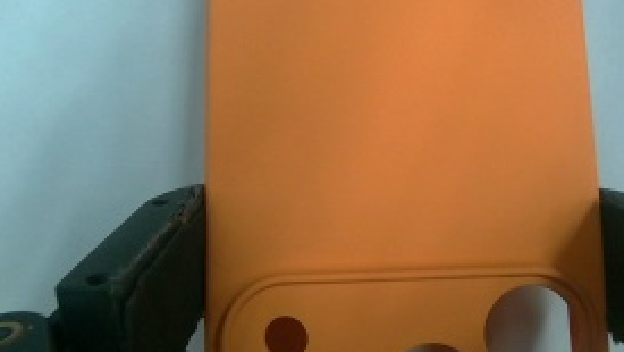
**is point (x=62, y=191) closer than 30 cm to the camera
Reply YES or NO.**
YES

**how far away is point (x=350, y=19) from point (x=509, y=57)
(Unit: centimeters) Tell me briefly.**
A straight line from point (x=509, y=57) to point (x=350, y=19) would be 2.9 cm long.

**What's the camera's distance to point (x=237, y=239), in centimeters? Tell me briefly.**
From the viewpoint of this photo, point (x=237, y=239) is 8.3 cm away.

